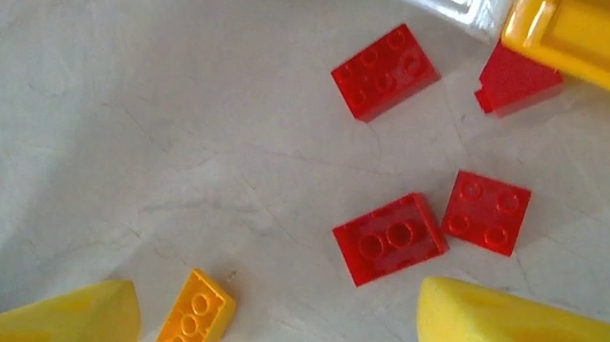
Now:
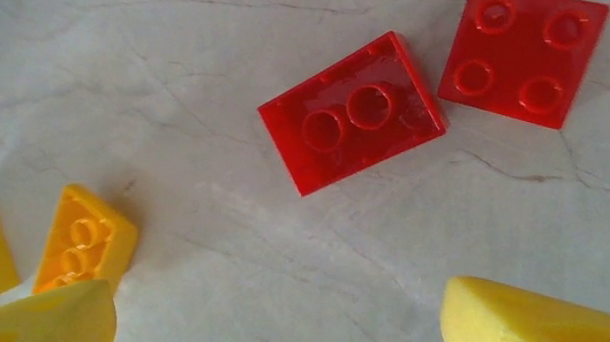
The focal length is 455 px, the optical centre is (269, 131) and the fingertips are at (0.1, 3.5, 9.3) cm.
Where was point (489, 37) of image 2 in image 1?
[467, 201]
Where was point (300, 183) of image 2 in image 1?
[355, 278]
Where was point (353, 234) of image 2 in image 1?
[388, 319]
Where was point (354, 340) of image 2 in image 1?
out of view
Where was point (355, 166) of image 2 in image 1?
[391, 270]
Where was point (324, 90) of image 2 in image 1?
[373, 221]
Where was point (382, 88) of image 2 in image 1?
[408, 224]
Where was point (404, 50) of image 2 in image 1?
[421, 203]
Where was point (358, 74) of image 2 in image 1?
[394, 214]
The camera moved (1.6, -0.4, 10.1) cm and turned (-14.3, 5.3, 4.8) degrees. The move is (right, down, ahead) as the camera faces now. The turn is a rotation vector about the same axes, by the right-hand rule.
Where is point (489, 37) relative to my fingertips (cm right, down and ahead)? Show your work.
Same point in image 1: (467, 201)
Lens distortion: small
Corrected for the turn = (467, 201) rotated by (14.3, -5.3, -4.8) degrees = (418, 72)
Parallax in x = 418 - 489 = -71 px
Pixels from centre = 418 - 269 = 149 px
Depth = (focal length × move right - pixels from centre × move ahead) / parallax = (455 × 1.6 - 149 × 10.1) / (-71) = (728 - 1504.9) / (-71) = -776.9 / (-71) = 10.9 cm
Right of the camera = (x - centre x) × depth / focal length = (489 - 269) × 10.9 / 455 = 5.3 cm
Down from the camera = (y - centre y) × depth / focal length = (37 - 131) × 10.9 / 455 = -2.3 cm
From the fingertips = (right, down, depth) - fingertips = (5.3, -2.3, 10.9) - (0.1, 3.5, 9.3) = (5.2, -5.8, 1.6) cm
If I closed now, would that point be between the fingertips? no
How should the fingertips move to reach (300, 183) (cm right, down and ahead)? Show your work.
Same point in image 1: (355, 278)
Lens distortion: small
Corrected for the turn = (355, 278) rotated by (14.3, -5.3, -4.8) degrees = (316, 153)
Parallax in y = 153 - 183 = -30 px
Pixels from centre = 153 - 131 = 22 px
Depth = (focal length × move down - pixels from centre × move ahead) / parallax = (455 × (-0.4) - 22 × 10.1) / (-30) = (-182 - 222.2) / (-30) = -404.2 / (-30) = 13.5 cm
Right of the camera = (x - centre x) × depth / focal length = (300 - 269) × 13.5 / 455 = 0.9 cm
Down from the camera = (y - centre y) × depth / focal length = (183 - 131) × 13.5 / 455 = 1.5 cm
From the fingertips = (right, down, depth) - fingertips = (0.9, 1.5, 13.5) - (0.1, 3.5, 9.3) = (0.8, -2.0, 4.2) cm
If I closed now, would that point be between the fingertips? no
